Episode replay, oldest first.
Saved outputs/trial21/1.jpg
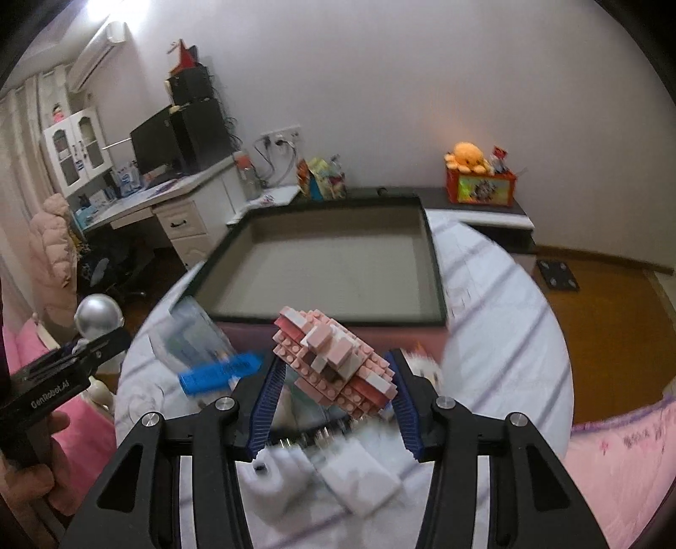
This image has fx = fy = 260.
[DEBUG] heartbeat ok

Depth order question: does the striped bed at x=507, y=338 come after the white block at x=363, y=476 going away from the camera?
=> yep
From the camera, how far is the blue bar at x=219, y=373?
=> Looks like 7.4 inches.
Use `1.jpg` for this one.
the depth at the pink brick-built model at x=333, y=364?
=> The depth is 3.4 inches.
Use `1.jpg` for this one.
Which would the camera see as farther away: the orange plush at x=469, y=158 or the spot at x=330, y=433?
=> The orange plush at x=469, y=158 is the farther one.
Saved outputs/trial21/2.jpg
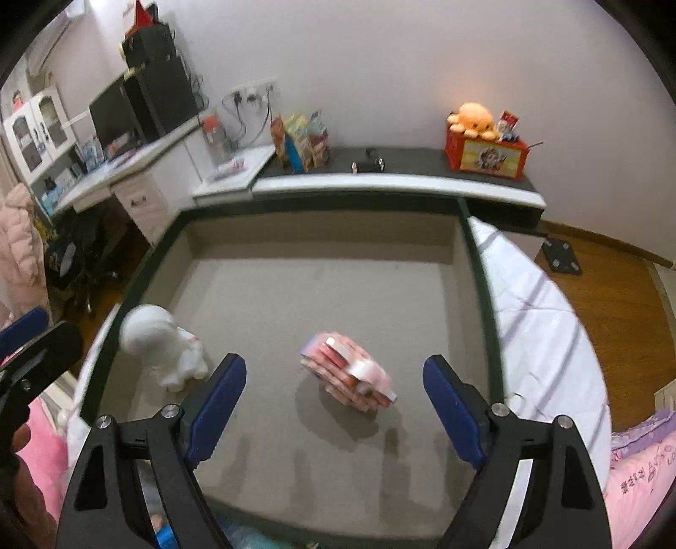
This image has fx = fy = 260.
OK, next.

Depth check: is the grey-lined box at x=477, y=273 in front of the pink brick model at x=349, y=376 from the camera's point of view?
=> nope
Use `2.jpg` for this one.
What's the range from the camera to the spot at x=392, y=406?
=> Depth: 6.0 inches.
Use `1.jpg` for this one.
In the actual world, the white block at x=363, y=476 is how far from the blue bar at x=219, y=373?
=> Roughly 5.4 inches in a straight line.
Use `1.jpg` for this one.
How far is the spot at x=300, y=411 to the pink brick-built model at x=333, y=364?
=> Somewhere around 5.6 inches.
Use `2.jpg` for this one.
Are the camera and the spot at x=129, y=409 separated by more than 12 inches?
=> nope
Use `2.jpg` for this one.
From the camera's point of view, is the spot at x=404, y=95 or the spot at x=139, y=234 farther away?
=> That's the spot at x=139, y=234.
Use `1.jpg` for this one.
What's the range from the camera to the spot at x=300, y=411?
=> That's 8.0 inches.
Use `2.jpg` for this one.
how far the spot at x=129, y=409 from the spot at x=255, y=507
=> Looks like 5.7 inches.
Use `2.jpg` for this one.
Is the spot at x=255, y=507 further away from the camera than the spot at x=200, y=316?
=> nope
